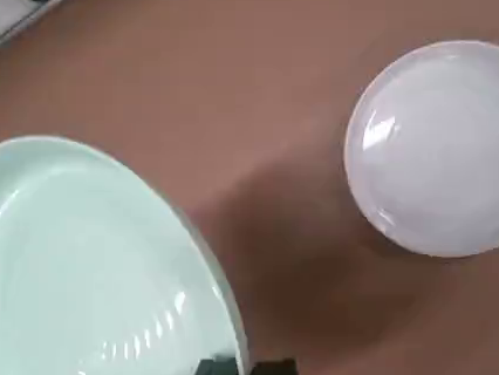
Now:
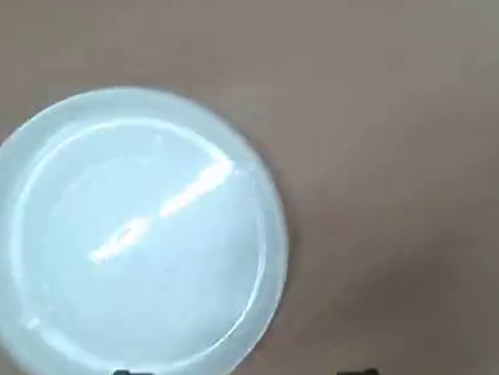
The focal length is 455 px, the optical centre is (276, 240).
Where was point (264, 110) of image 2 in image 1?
out of view
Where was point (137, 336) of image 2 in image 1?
[436, 214]
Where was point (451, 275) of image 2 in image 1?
out of view
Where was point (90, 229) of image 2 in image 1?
[411, 137]
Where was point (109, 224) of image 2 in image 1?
[425, 134]
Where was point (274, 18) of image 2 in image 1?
out of view
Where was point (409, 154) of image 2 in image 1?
out of view
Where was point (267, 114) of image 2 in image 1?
out of view
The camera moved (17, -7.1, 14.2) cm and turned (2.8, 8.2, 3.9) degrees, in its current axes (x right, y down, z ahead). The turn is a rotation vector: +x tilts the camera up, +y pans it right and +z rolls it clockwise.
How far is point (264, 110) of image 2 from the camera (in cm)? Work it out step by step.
In image 1: out of view, so can't triangulate
Depth by eye ≈ 27.1 cm
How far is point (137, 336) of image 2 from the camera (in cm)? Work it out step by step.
In image 1: (436, 214)
Lens distortion: small
Without the rotation = (436, 214) rotated by (-2.8, -8.2, -3.9) degrees = (364, 229)
Shift in x = 364 - 137 = 227 px
Pixels from centre = 364 - 276 = 88 px
Depth = (focal length * move right - pixels from centre * move ahead) / shift = (455 * 17 - 88 * 14.2) / 227 = (7735 - 1249.6) / 227 = 6485.4 / 227 = 28.6 cm
